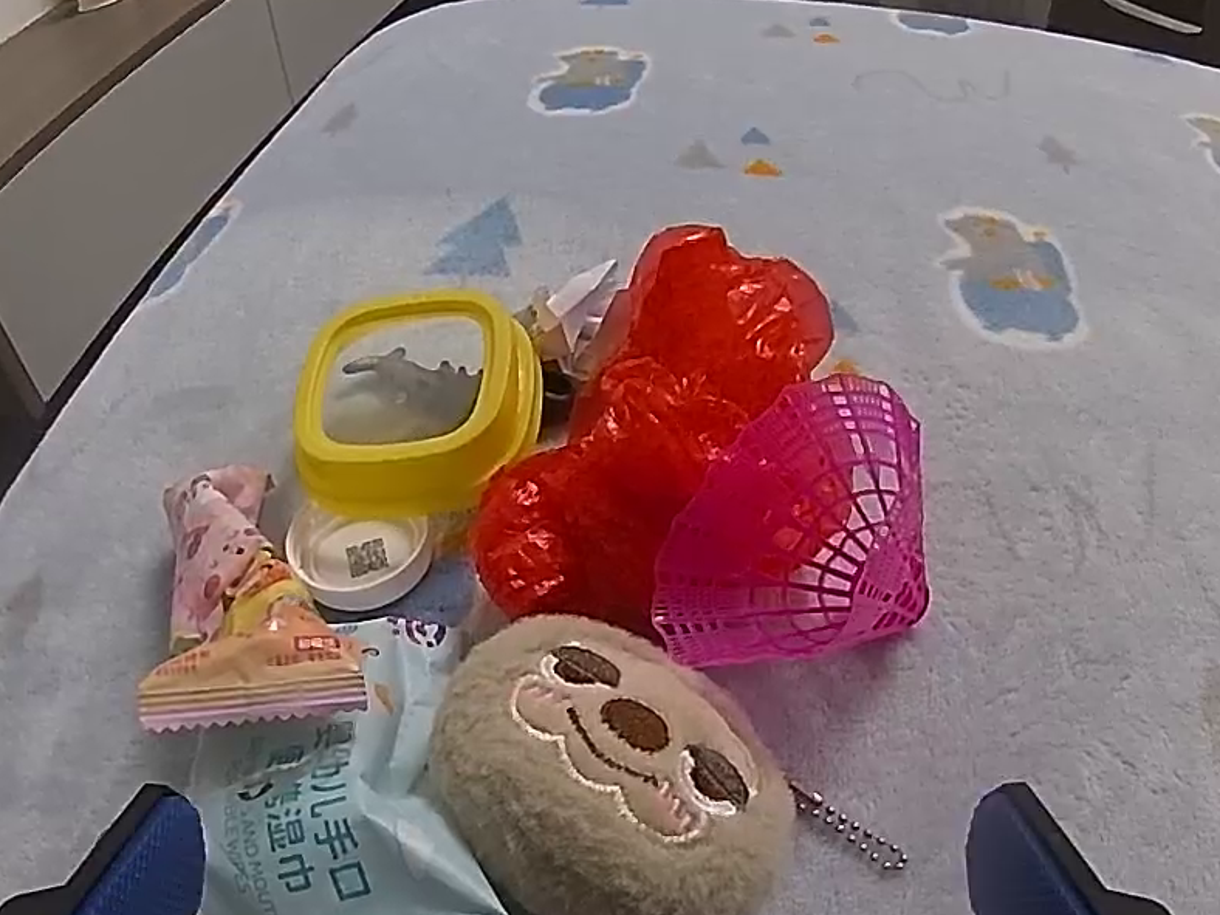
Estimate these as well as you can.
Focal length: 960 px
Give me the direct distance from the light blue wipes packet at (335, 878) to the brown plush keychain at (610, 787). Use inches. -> I'd say 2.1 in.
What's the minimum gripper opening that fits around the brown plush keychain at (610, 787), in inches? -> Around 2.8 in, I'd say.
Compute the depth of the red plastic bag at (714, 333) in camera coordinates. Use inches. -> About 8.6 in.
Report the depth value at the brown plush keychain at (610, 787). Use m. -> 0.161 m or so.
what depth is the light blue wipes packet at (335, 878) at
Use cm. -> Depth: 15.9 cm.
